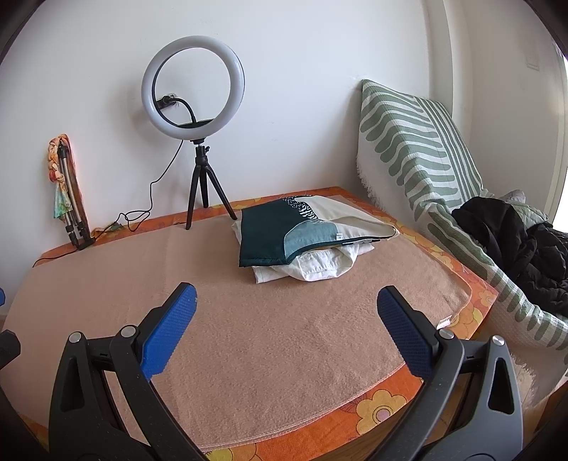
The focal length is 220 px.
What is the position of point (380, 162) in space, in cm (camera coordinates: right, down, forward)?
(31.2, -20.3, 65.3)

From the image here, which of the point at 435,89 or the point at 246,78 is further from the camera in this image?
the point at 435,89

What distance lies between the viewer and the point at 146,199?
0.549 m

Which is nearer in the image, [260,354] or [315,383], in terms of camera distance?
[315,383]

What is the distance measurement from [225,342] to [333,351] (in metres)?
0.141

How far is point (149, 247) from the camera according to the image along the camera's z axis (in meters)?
0.441

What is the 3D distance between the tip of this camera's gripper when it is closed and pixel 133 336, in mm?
92

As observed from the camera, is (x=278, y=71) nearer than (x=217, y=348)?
No

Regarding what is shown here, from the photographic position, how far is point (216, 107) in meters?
0.513

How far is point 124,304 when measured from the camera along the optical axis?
0.283 metres

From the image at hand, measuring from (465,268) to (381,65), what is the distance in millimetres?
774

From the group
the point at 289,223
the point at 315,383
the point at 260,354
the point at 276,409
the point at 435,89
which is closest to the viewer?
the point at 276,409

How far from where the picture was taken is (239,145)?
59.7 cm

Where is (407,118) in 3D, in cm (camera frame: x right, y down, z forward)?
(42.5, -36.7, 60.9)

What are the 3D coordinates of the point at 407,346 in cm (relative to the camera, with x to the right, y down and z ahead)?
(5.1, 5.2, 7.0)

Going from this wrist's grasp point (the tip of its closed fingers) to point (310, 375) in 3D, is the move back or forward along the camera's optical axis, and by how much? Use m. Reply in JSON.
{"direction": "forward", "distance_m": 0.083}

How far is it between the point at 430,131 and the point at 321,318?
792 millimetres

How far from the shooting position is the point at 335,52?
553 mm

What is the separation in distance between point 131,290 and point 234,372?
25.2 centimetres

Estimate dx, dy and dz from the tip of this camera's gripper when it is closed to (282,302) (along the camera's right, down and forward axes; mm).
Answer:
(-6, 84, 189)

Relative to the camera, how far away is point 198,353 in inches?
9.06

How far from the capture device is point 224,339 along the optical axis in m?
0.255

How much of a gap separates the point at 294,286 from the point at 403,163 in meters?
0.510

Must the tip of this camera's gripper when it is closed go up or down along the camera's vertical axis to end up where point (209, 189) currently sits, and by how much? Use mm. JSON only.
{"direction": "up", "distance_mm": 140}

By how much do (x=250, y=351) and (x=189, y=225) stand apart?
0.375 m

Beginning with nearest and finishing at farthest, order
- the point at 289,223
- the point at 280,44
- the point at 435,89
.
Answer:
the point at 289,223, the point at 280,44, the point at 435,89

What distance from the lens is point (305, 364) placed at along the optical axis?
0.226 m
